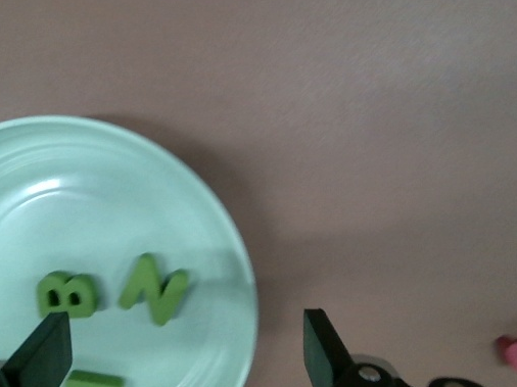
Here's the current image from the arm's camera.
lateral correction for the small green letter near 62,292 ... 2.8 in to the left
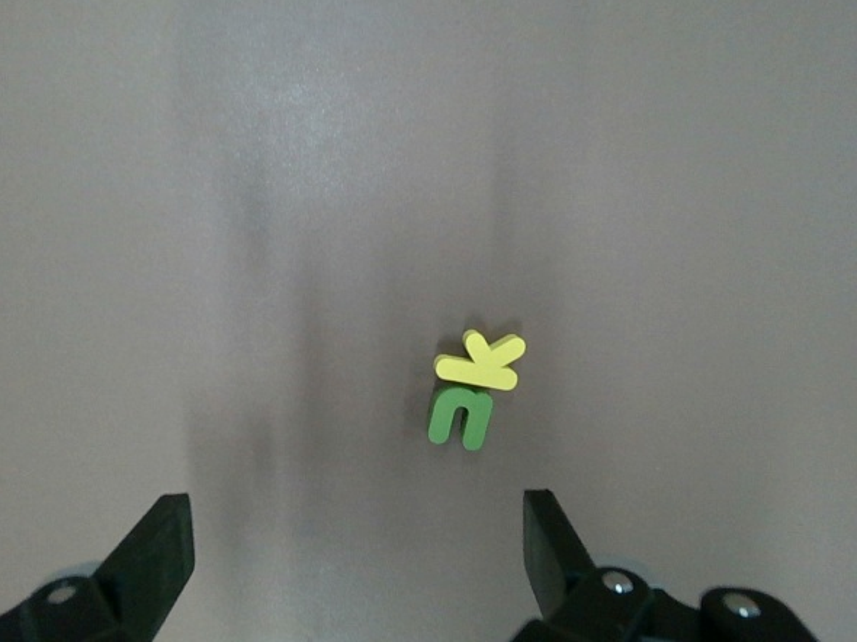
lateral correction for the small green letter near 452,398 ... 1.3 in to the right
